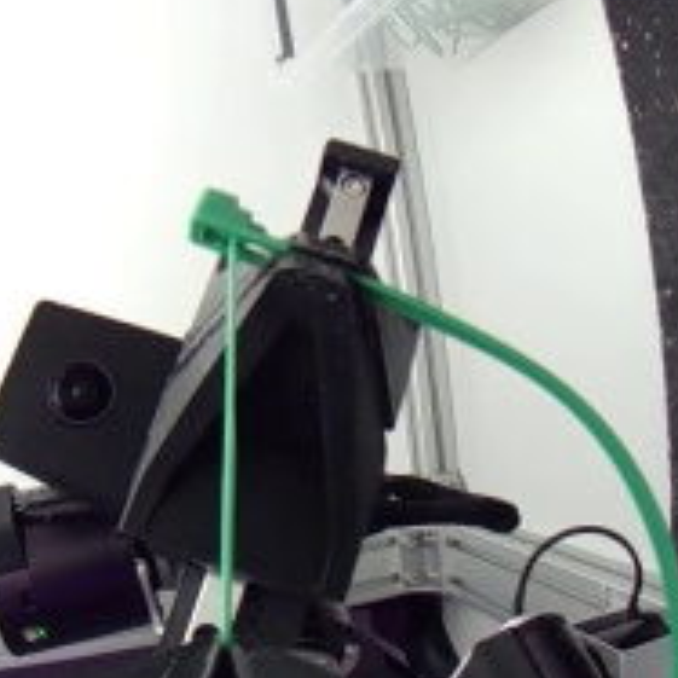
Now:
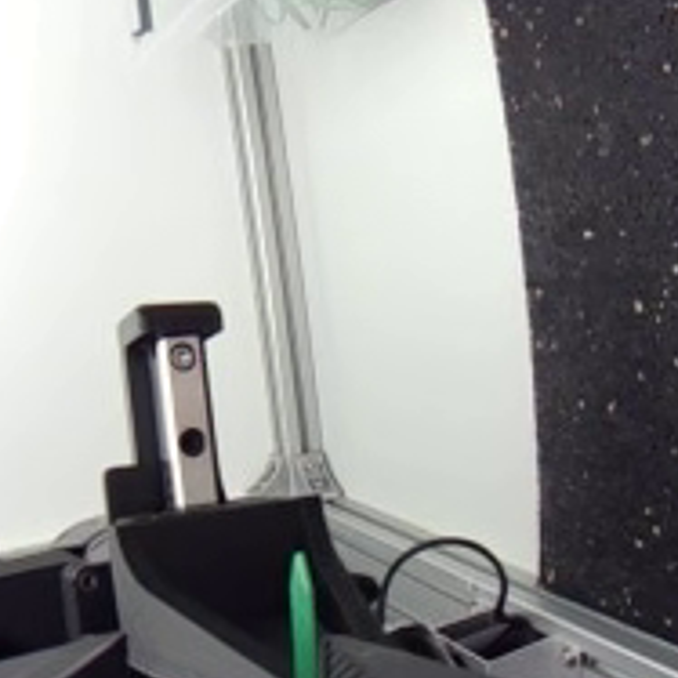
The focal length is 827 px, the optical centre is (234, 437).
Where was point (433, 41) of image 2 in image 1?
[559, 58]
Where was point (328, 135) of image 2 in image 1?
[462, 159]
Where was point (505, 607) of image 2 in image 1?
[639, 605]
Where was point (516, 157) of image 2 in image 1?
[642, 163]
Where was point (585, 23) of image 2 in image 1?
out of view
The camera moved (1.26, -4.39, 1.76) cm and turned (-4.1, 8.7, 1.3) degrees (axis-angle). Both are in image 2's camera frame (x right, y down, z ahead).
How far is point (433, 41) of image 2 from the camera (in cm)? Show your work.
Same point in image 1: (559, 58)
Lens distortion: too large to triangulate
Estimated depth ≈ 53.2 cm
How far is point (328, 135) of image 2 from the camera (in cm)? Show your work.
Same point in image 1: (462, 159)
Lens distortion: too large to triangulate
Estimated depth ≈ 70.6 cm
